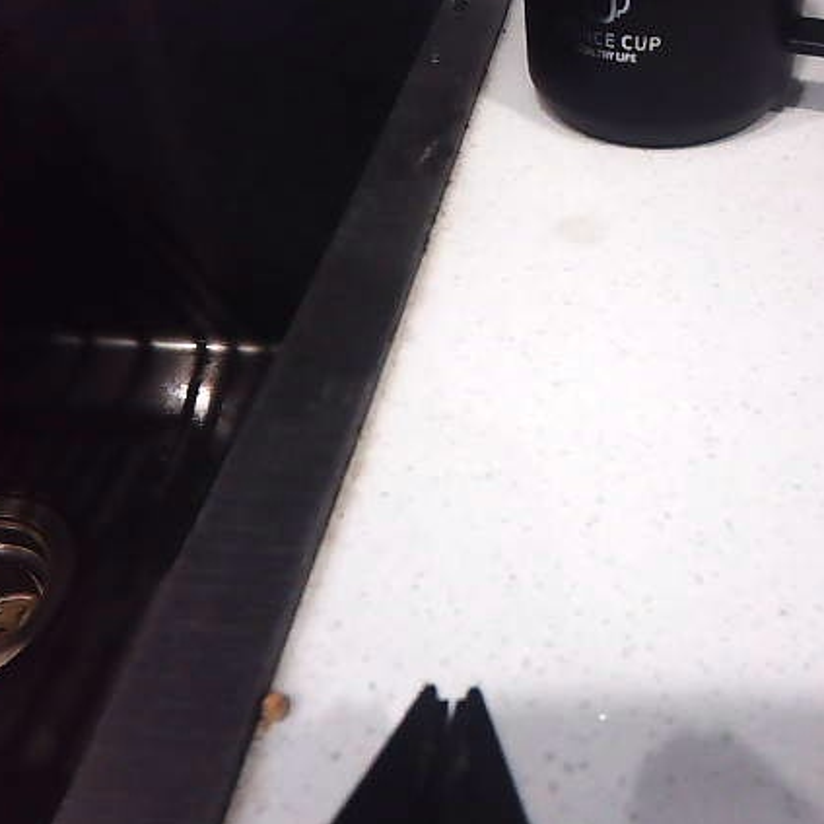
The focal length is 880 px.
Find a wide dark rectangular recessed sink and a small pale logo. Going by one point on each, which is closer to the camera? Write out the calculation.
Wide dark rectangular recessed sink: at (311, 422), depth ≈ 18.6 cm
Small pale logo: at (618, 43), depth ≈ 24.4 cm
Comparison: 18.6 < 24.4
Answer: wide dark rectangular recessed sink
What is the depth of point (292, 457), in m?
0.179
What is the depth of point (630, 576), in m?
0.162
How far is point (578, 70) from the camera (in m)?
0.258
